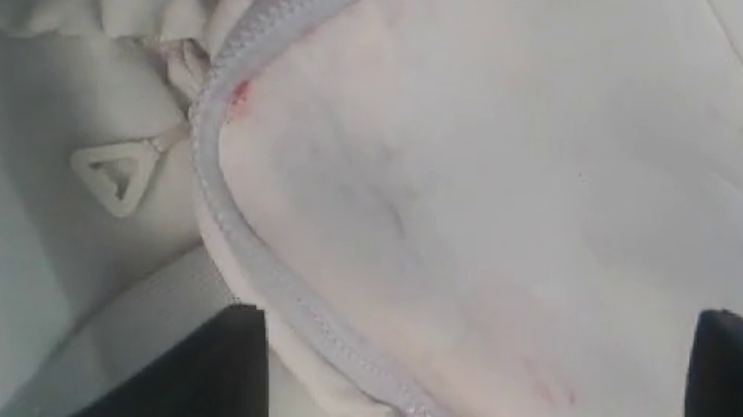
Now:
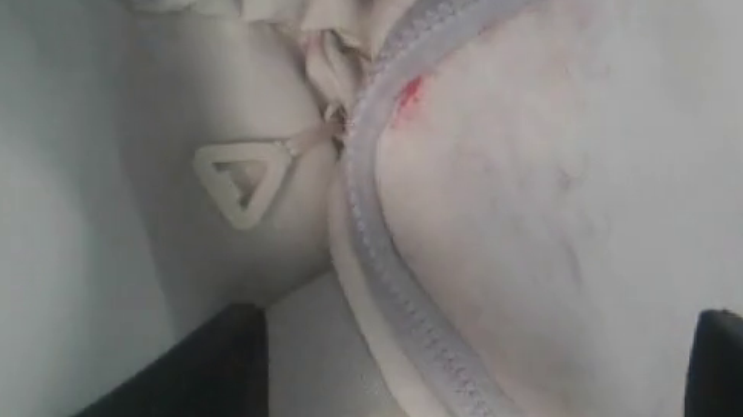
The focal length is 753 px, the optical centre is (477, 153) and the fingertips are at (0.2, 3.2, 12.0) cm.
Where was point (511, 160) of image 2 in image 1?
[337, 140]
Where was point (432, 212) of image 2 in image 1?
[270, 189]
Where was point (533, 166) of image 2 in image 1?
[357, 143]
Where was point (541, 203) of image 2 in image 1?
[366, 172]
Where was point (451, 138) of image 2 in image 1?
[281, 128]
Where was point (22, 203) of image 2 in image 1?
out of view
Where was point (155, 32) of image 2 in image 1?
[26, 55]
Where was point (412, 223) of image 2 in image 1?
[255, 199]
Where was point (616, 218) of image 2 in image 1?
[440, 177]
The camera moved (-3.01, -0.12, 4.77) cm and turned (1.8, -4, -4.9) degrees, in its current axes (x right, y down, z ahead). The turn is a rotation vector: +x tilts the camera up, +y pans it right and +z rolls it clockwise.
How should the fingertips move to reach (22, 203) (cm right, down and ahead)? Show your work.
Same point in image 1: out of view, so can't triangulate
Depth by eye ~ 13.5 cm
Right of the camera ~ -8.0 cm
Down from the camera ~ 0.9 cm
From the fingertips = (right, down, depth) - fingertips = (-8.0, 0.9, 13.5) - (0.2, 3.2, 12.0) = (-8.2, -2.3, 1.5) cm
Between the fingers? no
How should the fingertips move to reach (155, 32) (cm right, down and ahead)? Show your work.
Same point in image 1: (26, 55)
Lens distortion: too large to triangulate
Depth by eye ~ 17.9 cm
Right of the camera = (x - centre x) * depth / focal length = (155 - 477) * 17.9 / 753 = -7.7 cm
Down from the camera = (y - centre y) * depth / focal length = (32 - 153) * 17.9 / 753 = -2.9 cm
From the fingertips = (right, down, depth) - fingertips = (-7.7, -2.9, 17.9) - (0.2, 3.2, 12.0) = (-7.9, -6.1, 5.9) cm
Between the fingers? no
